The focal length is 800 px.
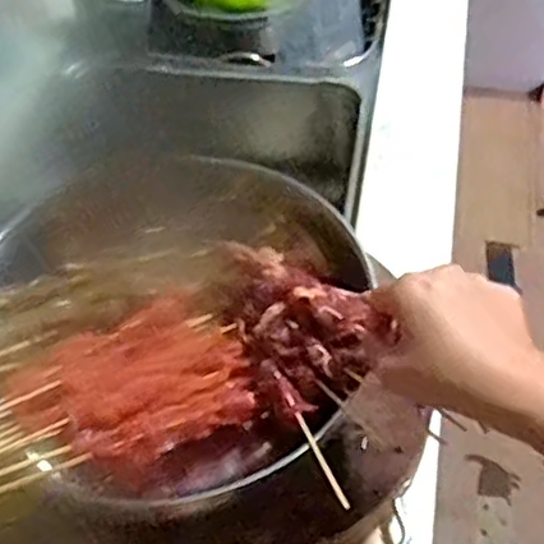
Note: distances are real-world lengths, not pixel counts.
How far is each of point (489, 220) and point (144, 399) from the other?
1371mm

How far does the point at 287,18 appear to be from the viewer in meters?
1.01

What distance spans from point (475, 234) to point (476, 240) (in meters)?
0.01

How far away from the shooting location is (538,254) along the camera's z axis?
5.766 feet

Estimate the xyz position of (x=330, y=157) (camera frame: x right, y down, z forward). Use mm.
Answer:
(71, -137, 989)

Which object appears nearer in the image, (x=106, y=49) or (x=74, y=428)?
(x=74, y=428)

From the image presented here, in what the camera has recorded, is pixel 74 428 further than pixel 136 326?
No

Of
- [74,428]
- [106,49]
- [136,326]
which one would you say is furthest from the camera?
[106,49]

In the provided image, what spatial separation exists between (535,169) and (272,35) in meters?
1.05

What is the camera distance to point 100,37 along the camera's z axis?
3.162ft

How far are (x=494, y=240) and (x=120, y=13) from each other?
1.07 meters

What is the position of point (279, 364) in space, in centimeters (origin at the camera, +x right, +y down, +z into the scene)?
(0.5, 6.8, 58.0)

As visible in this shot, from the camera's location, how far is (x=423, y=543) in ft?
1.92

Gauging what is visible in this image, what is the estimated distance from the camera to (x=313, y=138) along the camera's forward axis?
996 millimetres

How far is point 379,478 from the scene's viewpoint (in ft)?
1.91

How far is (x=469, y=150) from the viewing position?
6.022 feet

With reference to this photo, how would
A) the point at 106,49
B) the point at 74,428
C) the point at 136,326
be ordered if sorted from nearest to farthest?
the point at 74,428 < the point at 136,326 < the point at 106,49

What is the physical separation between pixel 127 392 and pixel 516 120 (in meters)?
1.57

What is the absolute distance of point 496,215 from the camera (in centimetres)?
179.3

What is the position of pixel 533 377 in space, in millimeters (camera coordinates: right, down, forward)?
(138, 56, 417)

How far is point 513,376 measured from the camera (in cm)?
42.0

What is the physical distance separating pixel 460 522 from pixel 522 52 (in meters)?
1.33
